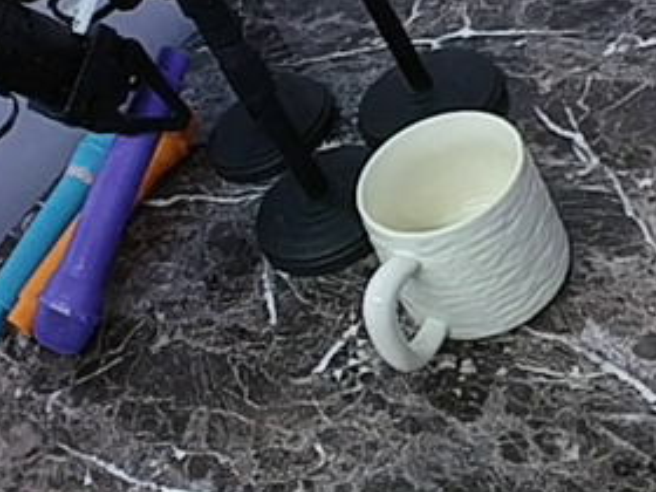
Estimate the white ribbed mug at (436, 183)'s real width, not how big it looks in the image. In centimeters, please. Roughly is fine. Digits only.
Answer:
9
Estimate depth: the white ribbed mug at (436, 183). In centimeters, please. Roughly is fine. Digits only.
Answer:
45
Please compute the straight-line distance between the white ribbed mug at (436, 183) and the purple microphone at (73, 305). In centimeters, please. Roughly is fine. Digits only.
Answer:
27
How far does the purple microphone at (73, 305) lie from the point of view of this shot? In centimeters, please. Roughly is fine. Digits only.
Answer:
50
